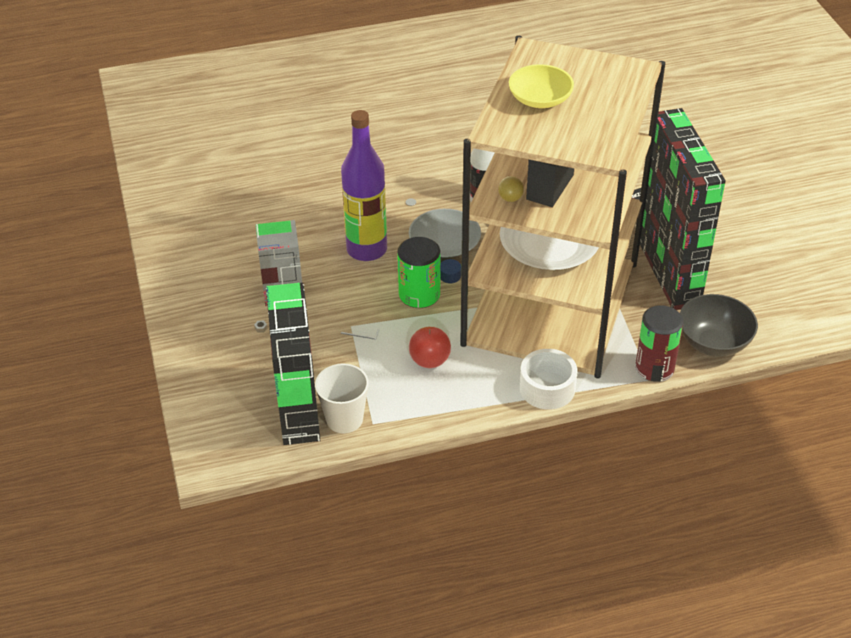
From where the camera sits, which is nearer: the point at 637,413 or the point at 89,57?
the point at 637,413

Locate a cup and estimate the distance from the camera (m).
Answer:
[342,396], 2.192 m

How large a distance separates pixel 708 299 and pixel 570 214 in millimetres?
372

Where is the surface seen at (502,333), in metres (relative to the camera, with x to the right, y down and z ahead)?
(0.132, 0.025, 2.305)

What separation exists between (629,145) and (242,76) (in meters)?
1.15

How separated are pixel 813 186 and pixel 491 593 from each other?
115.4cm

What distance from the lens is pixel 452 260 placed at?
7.935 ft

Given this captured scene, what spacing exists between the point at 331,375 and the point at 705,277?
0.67 m

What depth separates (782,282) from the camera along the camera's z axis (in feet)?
7.89

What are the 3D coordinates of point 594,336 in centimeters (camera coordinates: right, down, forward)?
(29.0, 3.0, 229.8)

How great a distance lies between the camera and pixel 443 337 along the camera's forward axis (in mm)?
2234

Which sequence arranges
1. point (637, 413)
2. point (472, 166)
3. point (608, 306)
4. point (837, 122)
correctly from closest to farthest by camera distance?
point (608, 306), point (472, 166), point (837, 122), point (637, 413)

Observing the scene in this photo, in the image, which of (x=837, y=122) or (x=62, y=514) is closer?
(x=837, y=122)

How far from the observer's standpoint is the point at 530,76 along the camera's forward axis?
208.0cm

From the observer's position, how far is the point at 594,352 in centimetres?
227.2

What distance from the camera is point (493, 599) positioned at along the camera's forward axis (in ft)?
9.93

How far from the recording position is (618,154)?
1964mm

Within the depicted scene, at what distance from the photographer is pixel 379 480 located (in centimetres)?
326.7

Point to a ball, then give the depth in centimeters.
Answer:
[510,188], 208.1 centimeters
